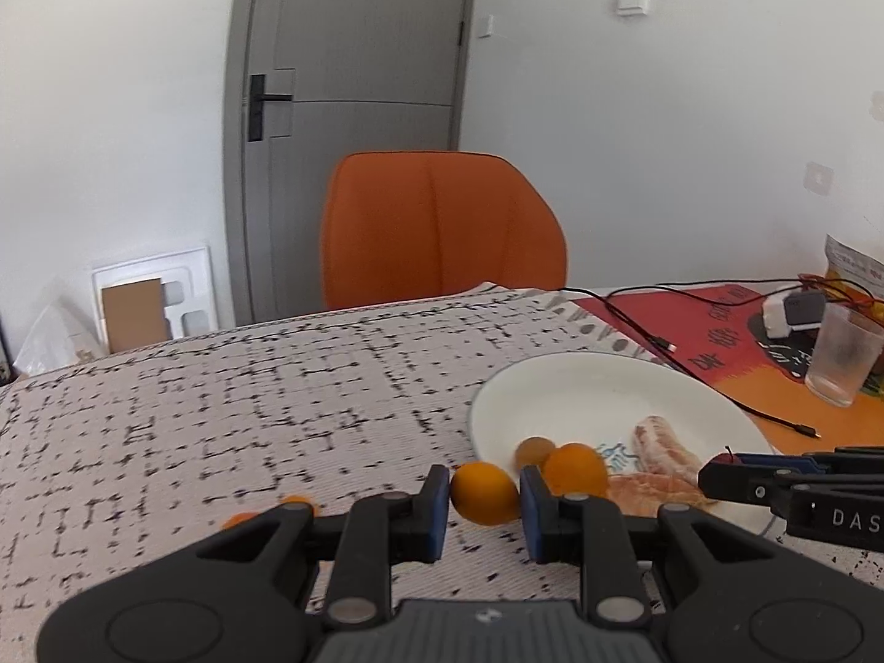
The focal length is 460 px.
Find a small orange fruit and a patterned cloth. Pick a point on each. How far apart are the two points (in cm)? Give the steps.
Small orange fruit: pixel (483, 491), depth ≈ 13.6 cm
Patterned cloth: pixel (128, 455), depth ≈ 24.3 cm
Offset across the image ≈ 25.2 cm
Depth offset = 24.3 - 13.6 = 10.7 cm
Total distance = √(offset across the image² + depth offset²) = √(25.2² + 10.7²) = 27.4 cm
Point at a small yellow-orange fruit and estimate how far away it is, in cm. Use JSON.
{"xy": [534, 449], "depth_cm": 26.8}
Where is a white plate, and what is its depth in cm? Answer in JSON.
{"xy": [578, 397], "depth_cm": 34.1}
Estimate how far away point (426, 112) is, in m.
1.525
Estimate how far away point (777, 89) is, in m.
0.622
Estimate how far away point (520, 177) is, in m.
0.839
